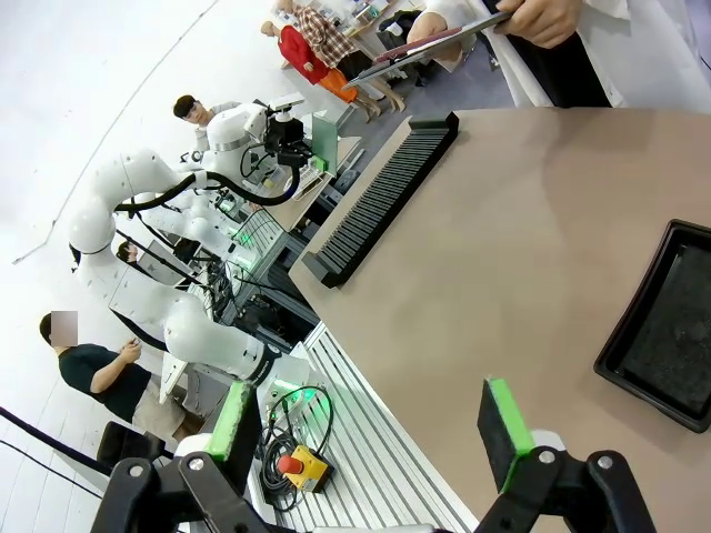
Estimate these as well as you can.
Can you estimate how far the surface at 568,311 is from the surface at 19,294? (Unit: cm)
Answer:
453 centimeters or so.
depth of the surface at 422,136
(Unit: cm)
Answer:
It's about 93 centimeters away.
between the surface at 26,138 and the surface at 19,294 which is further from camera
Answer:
It would be the surface at 26,138.
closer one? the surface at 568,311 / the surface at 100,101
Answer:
The surface at 568,311 is in front.
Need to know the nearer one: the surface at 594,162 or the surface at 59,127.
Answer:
It's the surface at 594,162.
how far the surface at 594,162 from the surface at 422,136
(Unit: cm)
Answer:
I get 50 centimeters.
